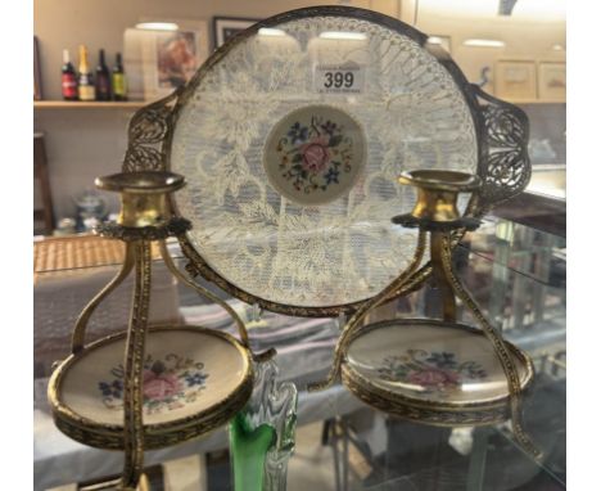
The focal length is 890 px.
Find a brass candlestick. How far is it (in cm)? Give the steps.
Pixel: (451, 288)
Edge pixels: (423, 170), (446, 424)
Apparent span = √((446 - 423)² + (424 - 170)²) = 255 px
Actual span ≈ 16.1 cm
Distance = focal length × actual span / apparent span = 890 × 16.1 / 255 = 56.2 cm
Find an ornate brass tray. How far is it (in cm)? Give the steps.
Pixel: (321, 153)
Edge pixels: (125, 169), (518, 111)
Apparent span = √((518 - 125)² + (169 - 111)²) = 397 px
Actual span ≈ 27.7 cm
Distance = focal length × actual span / apparent span = 890 × 27.7 / 397 = 62.1 cm
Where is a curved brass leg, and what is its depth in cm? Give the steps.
Pixel: (497, 350)
Edge pixels: (443, 239), (538, 458)
Apparent span = √((538 - 443)² + (458 - 239)²) = 239 px
Actual span ≈ 15.2 cm
Distance = focal length × actual span / apparent span = 890 × 15.2 / 239 = 56.6 cm
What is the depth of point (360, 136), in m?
0.624
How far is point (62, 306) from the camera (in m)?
0.679
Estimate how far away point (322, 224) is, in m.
0.631
